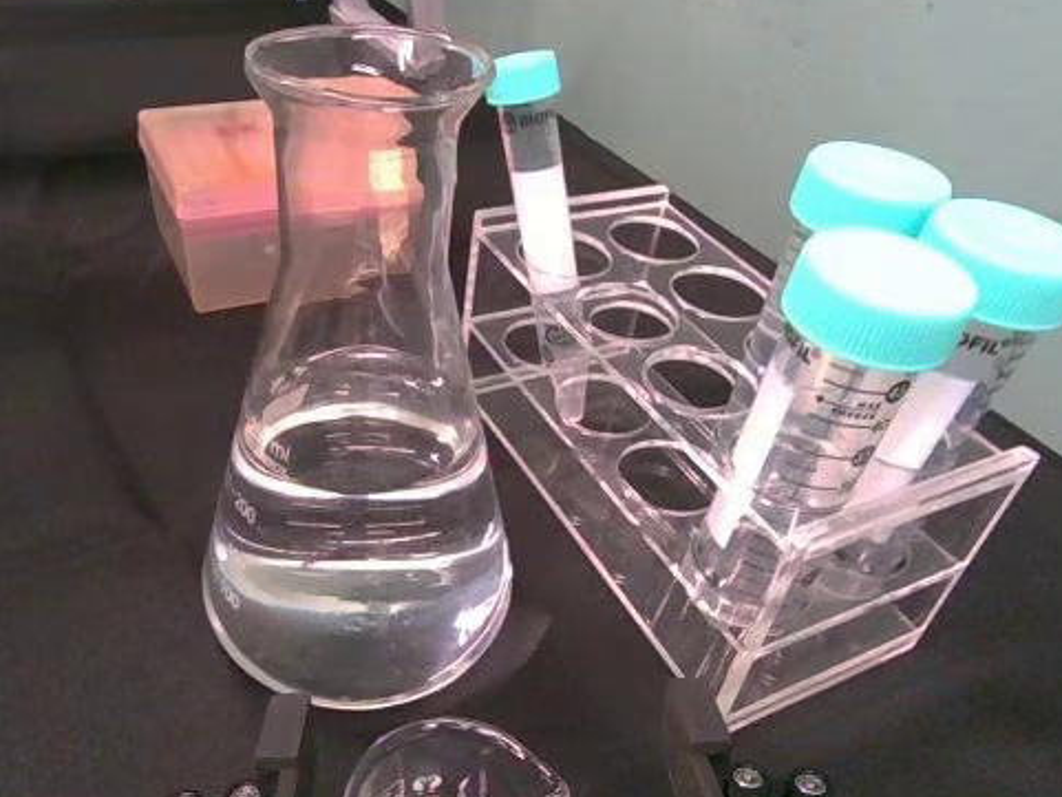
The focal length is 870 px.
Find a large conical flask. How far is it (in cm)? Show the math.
Position in the image: (356, 577)
Edges: (356, 27), (356, 707)
Size in pixels = 707 - 27 = 680 px
True size ≈ 15.8 cm
Distance from the camera = focal length * true size / size in pixels = 870 * 15.8 / 680 = 20.2 cm
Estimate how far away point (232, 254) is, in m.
0.35
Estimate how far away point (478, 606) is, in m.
0.22
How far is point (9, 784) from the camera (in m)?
0.20
